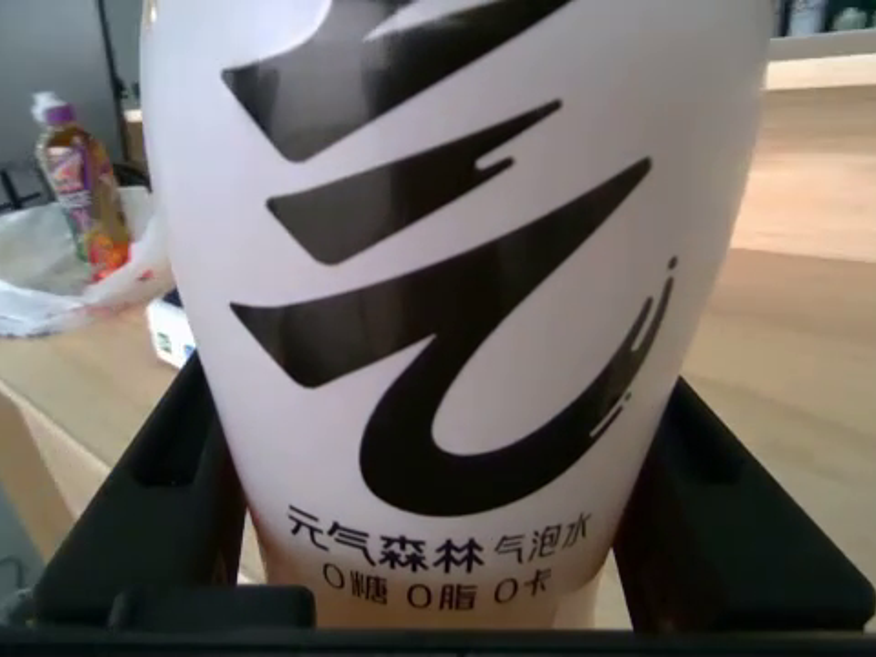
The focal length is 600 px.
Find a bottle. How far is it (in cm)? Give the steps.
Position in the image: (70, 152)
Endpoints: (55, 192), (110, 168)
Span in the image = √((110 - 55)² + (192 - 168)²) = 60 px
Real span ≈ 6.8 cm
Depth = focal length × real span / span in the image = 600 × 6.8 / 60 = 68.0 cm
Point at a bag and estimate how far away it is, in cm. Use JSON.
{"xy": [4, 256], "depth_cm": 82.3}
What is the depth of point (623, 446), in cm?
7.4
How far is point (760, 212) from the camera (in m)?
0.51
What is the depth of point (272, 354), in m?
0.07
